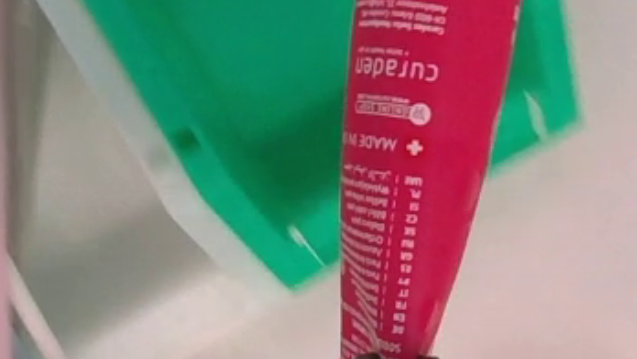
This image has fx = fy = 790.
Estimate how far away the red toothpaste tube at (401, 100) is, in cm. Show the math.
Real span ≈ 2.6 cm
Opposite edges: (346, 91), (496, 116)
Span in pixels = √((496 − 346)² + (116 − 91)²) = 152 px
Depth = focal length × real span / span in pixels = 790 × 2.6 / 152 = 13.5 cm
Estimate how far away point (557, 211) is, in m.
0.309
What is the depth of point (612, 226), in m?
0.310
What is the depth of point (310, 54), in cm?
29.7
